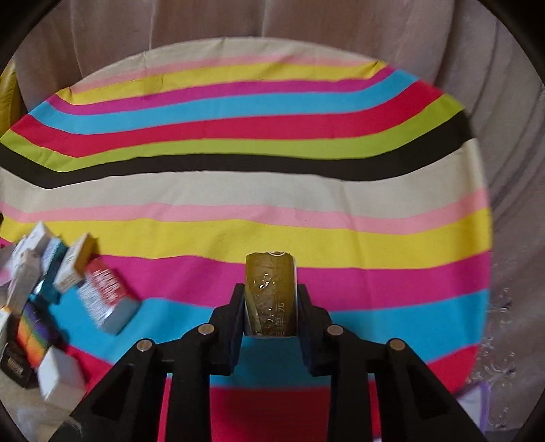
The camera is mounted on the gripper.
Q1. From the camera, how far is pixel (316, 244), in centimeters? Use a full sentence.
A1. Pixel (316, 244) is at a depth of 19.8 cm.

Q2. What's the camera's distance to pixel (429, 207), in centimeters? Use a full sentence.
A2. Relative to the camera, pixel (429, 207) sits at a depth of 20.3 cm.

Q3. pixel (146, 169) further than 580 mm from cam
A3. no

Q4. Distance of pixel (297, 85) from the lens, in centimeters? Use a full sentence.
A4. The distance from the camera to pixel (297, 85) is 33.5 cm.

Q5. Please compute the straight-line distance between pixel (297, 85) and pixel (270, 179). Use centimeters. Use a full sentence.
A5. A string stretched from pixel (297, 85) to pixel (270, 179) would measure 25.2 cm.

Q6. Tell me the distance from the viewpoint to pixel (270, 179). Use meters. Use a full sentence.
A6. Measured from the camera, pixel (270, 179) is 0.245 m away.

